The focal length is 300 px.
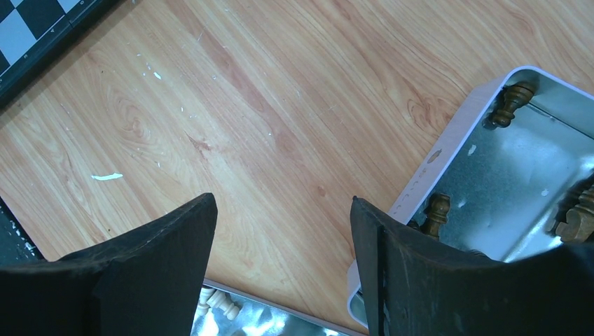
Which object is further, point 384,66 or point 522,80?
point 384,66

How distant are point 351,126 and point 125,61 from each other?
0.211 metres

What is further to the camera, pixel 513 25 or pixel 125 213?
pixel 125 213

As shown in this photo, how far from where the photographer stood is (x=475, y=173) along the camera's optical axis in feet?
0.735

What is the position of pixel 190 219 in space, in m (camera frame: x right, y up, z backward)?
(-0.039, -0.020, -0.112)

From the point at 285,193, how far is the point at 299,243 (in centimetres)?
4.3

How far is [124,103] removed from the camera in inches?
10.76

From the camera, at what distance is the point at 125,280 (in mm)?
70

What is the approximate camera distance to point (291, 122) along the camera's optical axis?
0.247 metres

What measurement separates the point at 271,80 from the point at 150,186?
14.6 cm

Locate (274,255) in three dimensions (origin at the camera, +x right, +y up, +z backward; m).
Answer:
(-0.017, -0.076, -0.256)

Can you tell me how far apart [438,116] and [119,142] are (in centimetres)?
27.6

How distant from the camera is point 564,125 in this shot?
0.212 meters

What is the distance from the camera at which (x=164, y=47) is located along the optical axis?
10.37 inches

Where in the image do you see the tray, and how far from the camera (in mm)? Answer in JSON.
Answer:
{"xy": [443, 145], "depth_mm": 208}

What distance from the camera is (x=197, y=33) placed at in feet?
0.845

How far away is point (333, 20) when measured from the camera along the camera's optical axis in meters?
0.237

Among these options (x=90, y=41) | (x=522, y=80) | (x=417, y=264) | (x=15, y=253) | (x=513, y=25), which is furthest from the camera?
(x=15, y=253)
